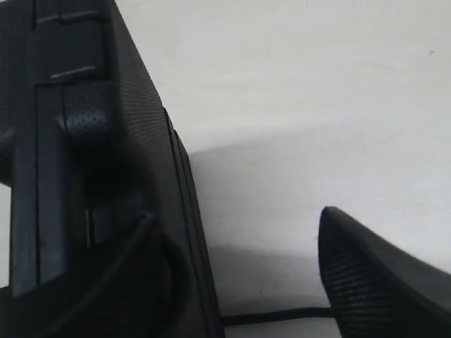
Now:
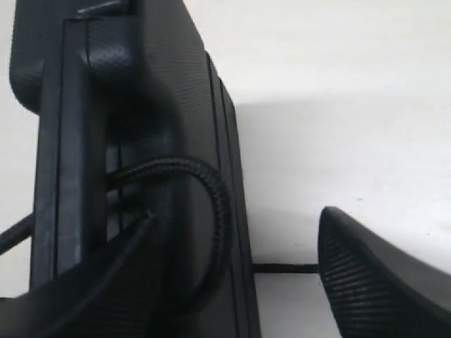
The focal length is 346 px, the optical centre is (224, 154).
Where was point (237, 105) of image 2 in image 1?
[190, 154]
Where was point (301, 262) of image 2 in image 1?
[267, 310]
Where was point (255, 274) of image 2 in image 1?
[224, 327]
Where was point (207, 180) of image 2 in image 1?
moved
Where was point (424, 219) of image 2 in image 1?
hidden
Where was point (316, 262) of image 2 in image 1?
[283, 308]
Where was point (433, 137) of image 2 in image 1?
[378, 170]
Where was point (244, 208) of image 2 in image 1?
[206, 259]
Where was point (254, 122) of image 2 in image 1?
[209, 168]
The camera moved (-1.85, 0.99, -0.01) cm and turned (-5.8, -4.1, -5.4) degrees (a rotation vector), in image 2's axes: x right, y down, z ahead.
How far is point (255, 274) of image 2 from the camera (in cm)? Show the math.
Match in image 1: (224, 327)
Lens distortion: small
Corrected for the turn = (224, 327) rotated by (5.8, 4.1, 5.4) degrees = (234, 286)
Parallax in x = 234 - 255 = -21 px
Pixels from centre = 234 - 224 = 10 px
Depth = (focal length * move right - pixels from centre * move ahead) / parallax = (346 * (-1.85) - 10 * (-0.01)) / (-21) = (-640.1 - (-0.1)) / (-21) = -640 / (-21) = 30.5 cm
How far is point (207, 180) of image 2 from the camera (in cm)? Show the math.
Match in image 1: it moved, so can't triangulate
Estimated depth ~ 11.6 cm
